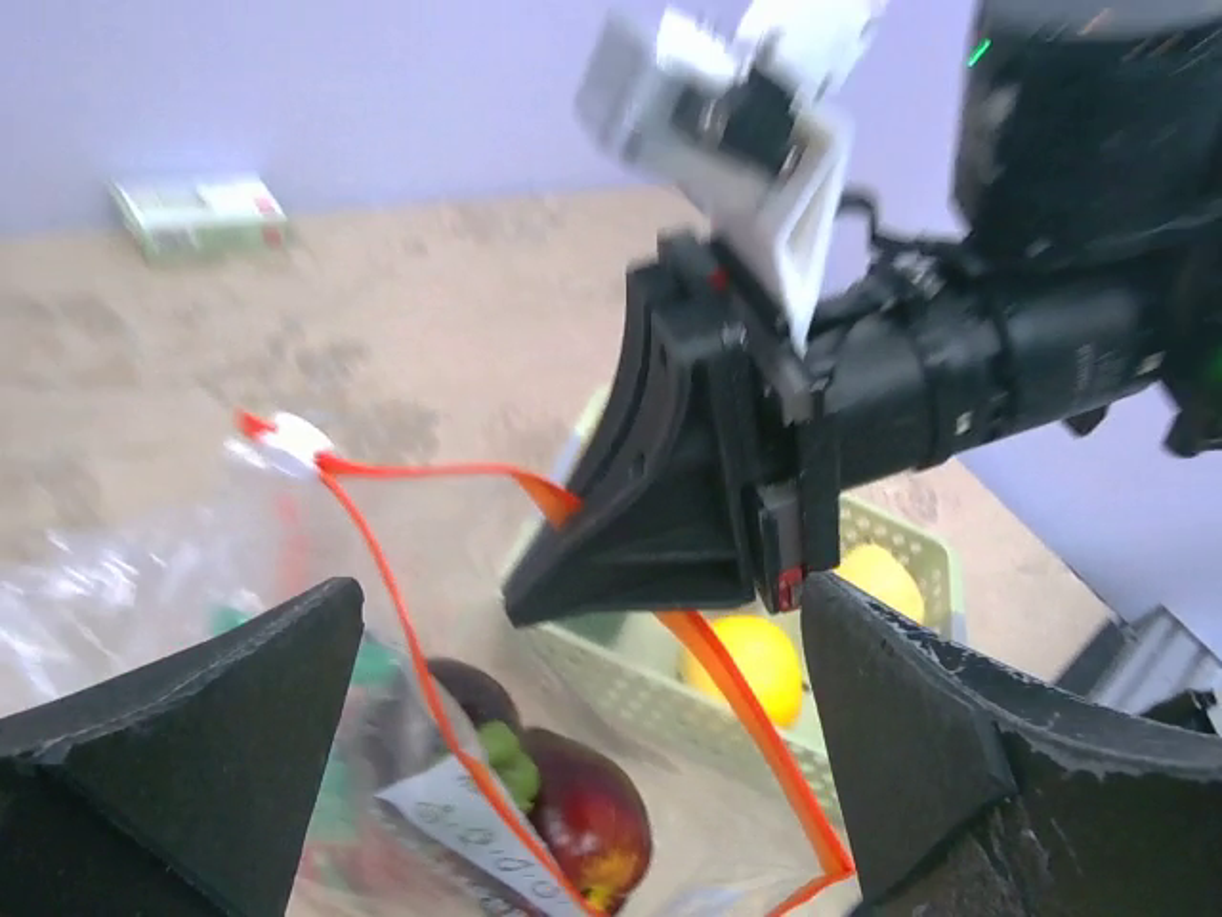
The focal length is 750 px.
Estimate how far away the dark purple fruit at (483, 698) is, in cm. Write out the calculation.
Physical span ≈ 3.3 cm
Opposite edges: (447, 657), (506, 725)
Span in the image = √((506 − 447)² + (725 − 657)²) = 90 px
Distance from the camera = focal length × physical span / span in the image = 750 × 3.3 / 90 = 27.5 cm
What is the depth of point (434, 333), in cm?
63.4
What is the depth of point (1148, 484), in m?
0.695
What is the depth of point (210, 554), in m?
0.445
